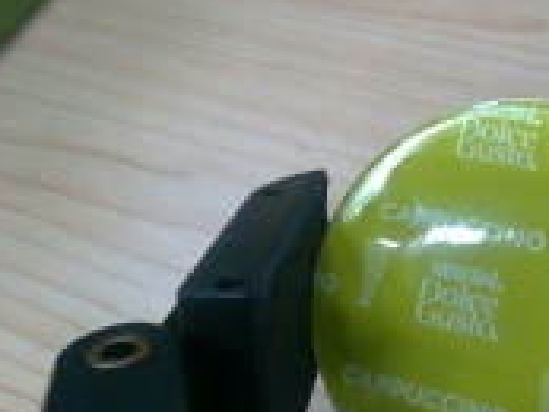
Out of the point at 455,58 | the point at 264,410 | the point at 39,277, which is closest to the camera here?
the point at 264,410

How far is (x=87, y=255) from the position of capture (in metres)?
0.199

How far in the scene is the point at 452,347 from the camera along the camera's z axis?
0.254 ft

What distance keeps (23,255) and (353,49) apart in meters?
0.114

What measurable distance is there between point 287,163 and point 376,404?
129 millimetres

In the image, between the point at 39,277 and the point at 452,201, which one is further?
the point at 39,277

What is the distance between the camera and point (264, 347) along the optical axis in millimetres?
72

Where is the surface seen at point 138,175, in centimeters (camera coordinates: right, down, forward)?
(-3.7, -0.9, 21.1)

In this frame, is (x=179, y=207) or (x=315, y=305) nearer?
(x=315, y=305)

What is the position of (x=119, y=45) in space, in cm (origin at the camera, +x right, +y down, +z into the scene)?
(-4.8, -5.2, 24.0)

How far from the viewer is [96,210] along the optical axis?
20.6 centimetres

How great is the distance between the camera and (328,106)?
0.215 metres

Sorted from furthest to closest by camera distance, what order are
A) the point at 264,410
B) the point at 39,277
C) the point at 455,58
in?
the point at 455,58 → the point at 39,277 → the point at 264,410

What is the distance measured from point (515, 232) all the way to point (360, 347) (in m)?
0.023

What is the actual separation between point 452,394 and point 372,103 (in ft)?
0.482

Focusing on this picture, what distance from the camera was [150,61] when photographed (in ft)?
0.769

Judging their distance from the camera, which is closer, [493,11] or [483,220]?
[483,220]

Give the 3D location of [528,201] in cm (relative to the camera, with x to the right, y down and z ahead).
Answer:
(2.9, -0.1, 7.5)

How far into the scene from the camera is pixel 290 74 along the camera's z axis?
22.4cm

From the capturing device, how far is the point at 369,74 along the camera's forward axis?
0.722 feet

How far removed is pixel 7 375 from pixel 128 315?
3.0cm

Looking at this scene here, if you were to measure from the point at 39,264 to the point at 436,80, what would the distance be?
125mm

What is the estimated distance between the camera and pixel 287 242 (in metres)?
0.080
